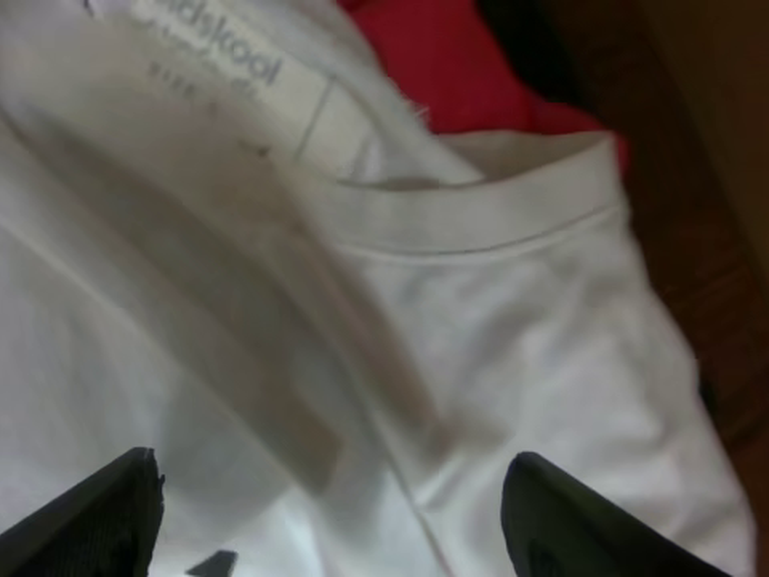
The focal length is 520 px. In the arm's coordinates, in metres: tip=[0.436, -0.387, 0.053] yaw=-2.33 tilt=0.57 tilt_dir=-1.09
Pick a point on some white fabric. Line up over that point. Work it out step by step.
White fabric: pixel (117, 282)
Where the gripper would land: (308, 448)
Offset right in the image ~ -0.044 m
Offset up in the image ~ 0.037 m
Image right, in the arm's axes = (cos(yaw), sin(yaw)) = (cos(-2.33), sin(-2.33)) = (-0.688, -0.725)
Image up, in the arm's axes = (-sin(yaw), cos(yaw)) = (0.725, -0.688)
Move = offset right * image right + offset up * image up = -0.044 * (-0.688, -0.725) + 0.037 * (0.725, -0.688) = (0.057, 0.006) m
Target = tip + move = (0.436, -0.387) + (0.057, 0.006) = (0.493, -0.381) m
Length of the move = sqrt(0.057**2 + 0.006**2) = 0.057 m
Lined up before the move (within 0.02 m)? 0.057 >= 0.02, so no
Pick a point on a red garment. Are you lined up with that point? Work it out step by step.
Red garment: pixel (430, 39)
Where the gripper would land: (308, 448)
Offset right in the image ~ 0.033 m
Offset up in the image ~ 0.106 m
Image right, in the arm's axes = (cos(yaw), sin(yaw)) = (cos(-2.33), sin(-2.33)) = (-0.688, -0.725)
Image up, in the arm's axes = (-sin(yaw), cos(yaw)) = (0.725, -0.688)
Move = offset right * image right + offset up * image up = 0.033 * (-0.688, -0.725) + 0.106 * (0.725, -0.688) = (0.054, -0.097) m
Target = tip + move = (0.436, -0.387) + (0.054, -0.097) = (0.490, -0.484) m
Length of the move = sqrt(0.054**2 + (-0.097)**2) = 0.111 m
Lined up (within 0.02 m)? 0.111 >= 0.02, so no
